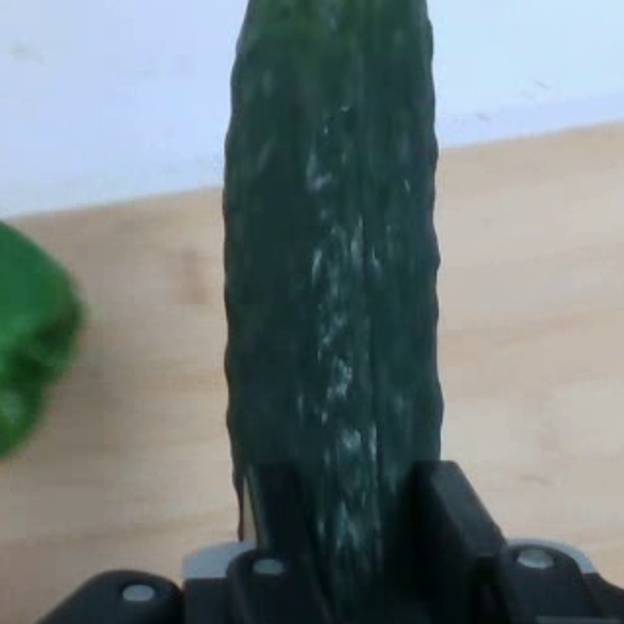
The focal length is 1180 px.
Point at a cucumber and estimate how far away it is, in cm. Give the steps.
Location: (332, 153)
Endpoints: (229, 324), (435, 317)
Apparent span = √((435 - 229)² + (324 - 317)²) = 206 px
Real span ≈ 3.4 cm
Distance = focal length × real span / apparent span = 1180 × 3.4 / 206 = 19.5 cm
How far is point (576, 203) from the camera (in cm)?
41.8
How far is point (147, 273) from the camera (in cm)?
41.7
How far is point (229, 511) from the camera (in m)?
0.39
